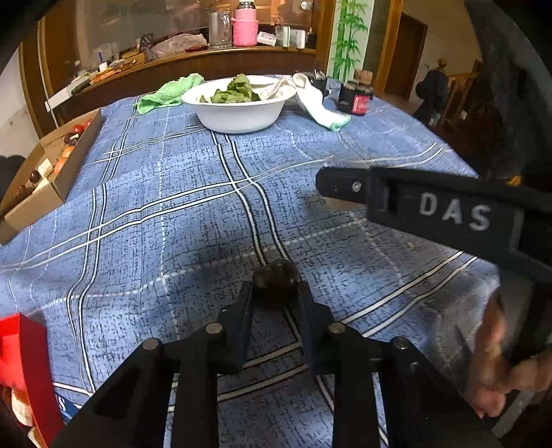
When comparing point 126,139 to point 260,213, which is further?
point 126,139

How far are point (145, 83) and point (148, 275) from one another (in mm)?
757

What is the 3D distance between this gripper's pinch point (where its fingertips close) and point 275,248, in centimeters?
3.2

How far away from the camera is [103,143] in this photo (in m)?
0.252

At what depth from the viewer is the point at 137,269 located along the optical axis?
13.1 cm

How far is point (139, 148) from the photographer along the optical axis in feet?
0.764

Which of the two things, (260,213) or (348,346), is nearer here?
(348,346)

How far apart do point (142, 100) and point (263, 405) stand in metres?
0.489

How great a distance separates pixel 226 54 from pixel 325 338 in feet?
2.487

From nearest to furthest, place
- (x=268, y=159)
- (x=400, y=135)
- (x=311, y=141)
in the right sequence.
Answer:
(x=268, y=159)
(x=311, y=141)
(x=400, y=135)

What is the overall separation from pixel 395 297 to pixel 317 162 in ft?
0.484

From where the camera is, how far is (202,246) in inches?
5.40

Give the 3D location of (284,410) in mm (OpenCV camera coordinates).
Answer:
(5, 99, 86)

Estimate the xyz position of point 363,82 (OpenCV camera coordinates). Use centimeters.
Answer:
(15.5, -26.6, 28.3)

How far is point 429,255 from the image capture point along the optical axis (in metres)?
0.153

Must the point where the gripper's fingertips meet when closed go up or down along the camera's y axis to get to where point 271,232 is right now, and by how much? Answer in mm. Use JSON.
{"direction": "up", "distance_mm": 34}

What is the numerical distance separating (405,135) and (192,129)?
1.125 feet

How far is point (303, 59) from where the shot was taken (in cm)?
53.8

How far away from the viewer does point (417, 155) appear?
0.843 feet

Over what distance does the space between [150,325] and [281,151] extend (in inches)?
8.25

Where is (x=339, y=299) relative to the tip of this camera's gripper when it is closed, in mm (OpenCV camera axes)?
(43, 10, 1)

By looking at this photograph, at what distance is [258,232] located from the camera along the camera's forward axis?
0.153 m

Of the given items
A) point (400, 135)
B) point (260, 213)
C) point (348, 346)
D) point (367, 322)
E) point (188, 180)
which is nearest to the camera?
point (348, 346)

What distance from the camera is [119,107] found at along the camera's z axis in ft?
1.119

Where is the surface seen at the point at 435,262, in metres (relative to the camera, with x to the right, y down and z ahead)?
(0.143, 0.027, 0.148)

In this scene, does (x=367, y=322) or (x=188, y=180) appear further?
(x=188, y=180)

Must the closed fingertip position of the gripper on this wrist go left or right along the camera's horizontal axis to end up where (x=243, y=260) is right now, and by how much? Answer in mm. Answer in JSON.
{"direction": "left", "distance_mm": 22}
